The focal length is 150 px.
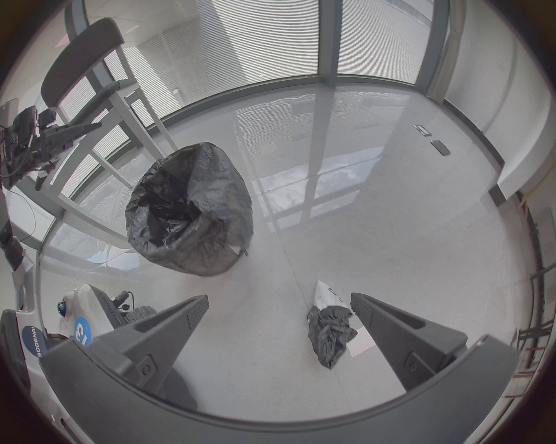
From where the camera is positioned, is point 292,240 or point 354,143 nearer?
point 292,240

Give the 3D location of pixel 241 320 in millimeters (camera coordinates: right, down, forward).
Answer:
(-96, 254, 339)

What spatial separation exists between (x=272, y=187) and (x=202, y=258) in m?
0.361

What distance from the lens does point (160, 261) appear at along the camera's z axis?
0.183 meters

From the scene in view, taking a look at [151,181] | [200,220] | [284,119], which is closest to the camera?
[200,220]

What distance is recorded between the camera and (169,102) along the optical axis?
2.348 ft

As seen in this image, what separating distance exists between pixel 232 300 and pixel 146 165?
884mm

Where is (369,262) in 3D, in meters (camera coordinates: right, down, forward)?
(0.254, 0.112, 0.369)

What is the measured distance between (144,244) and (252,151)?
533 mm

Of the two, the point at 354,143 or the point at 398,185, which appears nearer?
the point at 398,185

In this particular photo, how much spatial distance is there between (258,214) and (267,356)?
0.400 m

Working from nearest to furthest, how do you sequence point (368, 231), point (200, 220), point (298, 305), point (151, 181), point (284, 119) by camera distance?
point (200, 220)
point (151, 181)
point (298, 305)
point (368, 231)
point (284, 119)

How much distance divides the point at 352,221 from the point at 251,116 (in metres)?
0.756

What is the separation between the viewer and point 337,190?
1.554 feet

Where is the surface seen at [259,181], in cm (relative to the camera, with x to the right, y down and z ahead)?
(-6.8, -14.4, 51.9)

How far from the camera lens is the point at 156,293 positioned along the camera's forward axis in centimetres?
37.4

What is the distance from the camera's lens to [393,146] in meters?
0.557

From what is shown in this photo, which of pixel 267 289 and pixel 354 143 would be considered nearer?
pixel 267 289

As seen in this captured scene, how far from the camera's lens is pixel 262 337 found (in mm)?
317

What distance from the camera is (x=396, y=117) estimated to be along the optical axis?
677mm

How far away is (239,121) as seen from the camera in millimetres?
712

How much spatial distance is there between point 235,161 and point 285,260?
446 mm

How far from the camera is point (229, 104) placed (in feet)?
2.720
